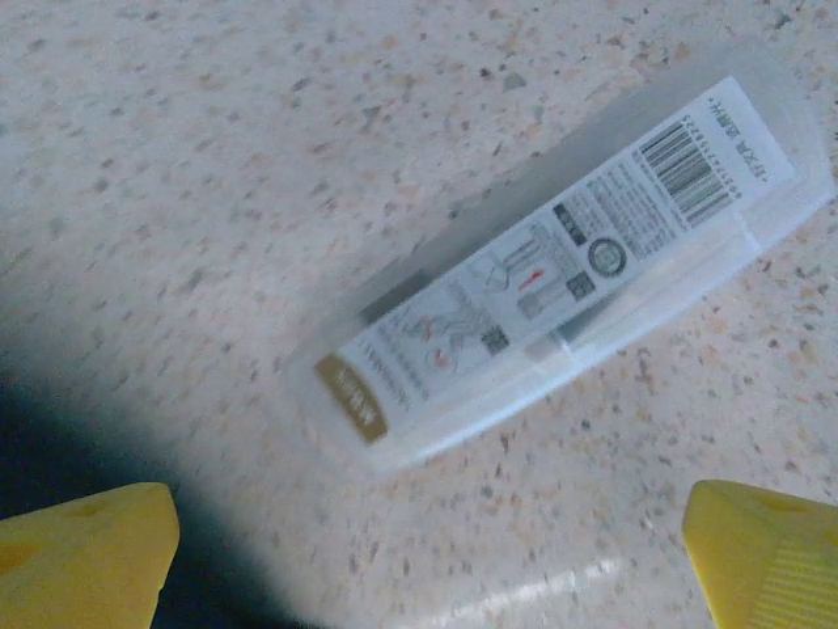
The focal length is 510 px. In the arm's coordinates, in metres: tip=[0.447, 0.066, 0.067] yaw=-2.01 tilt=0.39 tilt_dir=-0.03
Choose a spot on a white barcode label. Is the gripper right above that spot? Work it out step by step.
White barcode label: at (563, 275)
Going straight down, the gripper lands at: (449, 447)
Offset right in the image ≈ 0.027 m
Offset up in the image ≈ 0.041 m
Image right, in the arm's axes = (cos(yaw), sin(yaw)) = (cos(-2.01), sin(-2.01)) = (-0.425, -0.905)
Image up, in the arm's axes = (-sin(yaw), cos(yaw)) = (0.905, -0.425)
Move = offset right × image right + offset up × image up = 0.027 × (-0.425, -0.905) + 0.041 × (0.905, -0.425) = (0.026, -0.042) m
Target = tip + move = (0.447, 0.066) + (0.026, -0.042) = (0.473, 0.024) m
Length of the move = √(0.026² + (-0.042)²) = 0.049 m
Lined up (within 0.02 m)? 0.049 ≥ 0.02, so no
